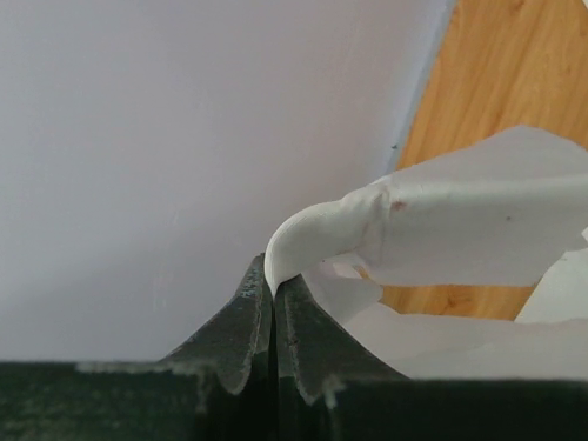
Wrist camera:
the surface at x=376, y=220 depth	5.5 inches
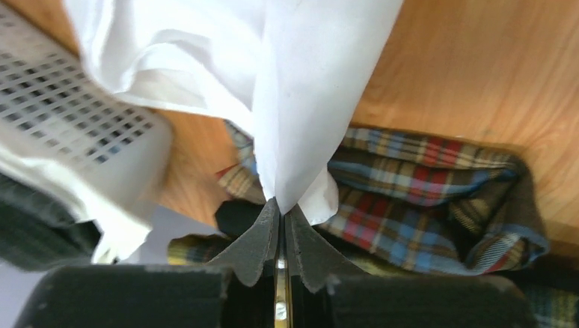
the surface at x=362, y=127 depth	8.1 inches
